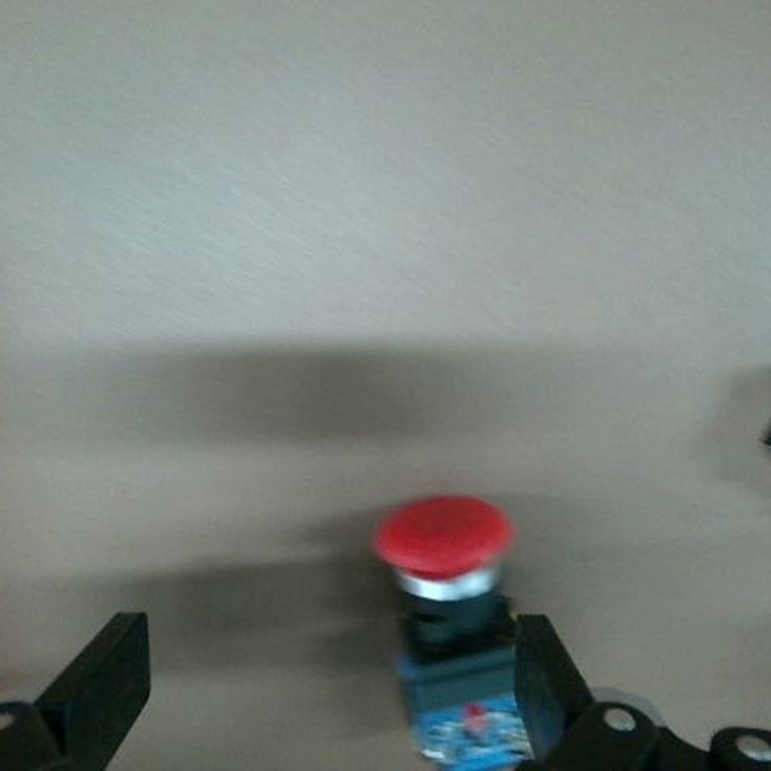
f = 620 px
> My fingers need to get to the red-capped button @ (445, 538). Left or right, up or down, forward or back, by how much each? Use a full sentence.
The move is 32 mm right, 17 mm up and 23 mm forward.
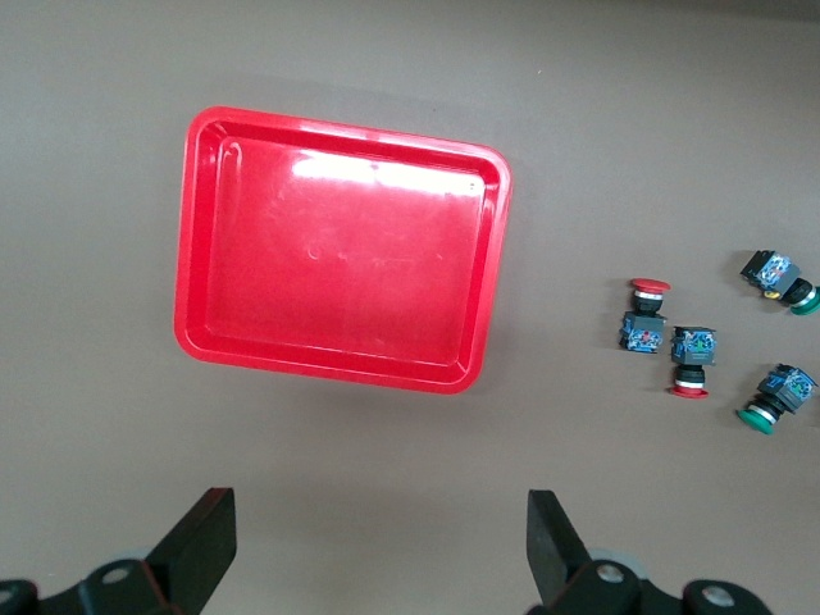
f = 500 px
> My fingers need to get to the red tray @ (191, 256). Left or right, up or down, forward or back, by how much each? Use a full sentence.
The move is 223 mm left, 90 mm up and 362 mm forward.
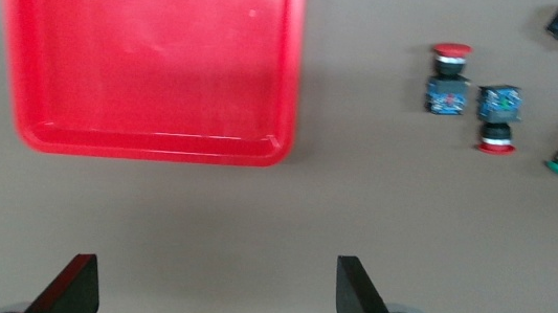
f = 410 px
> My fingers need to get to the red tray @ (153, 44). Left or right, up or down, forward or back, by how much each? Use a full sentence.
The move is 98 mm left, 113 mm up and 327 mm forward.
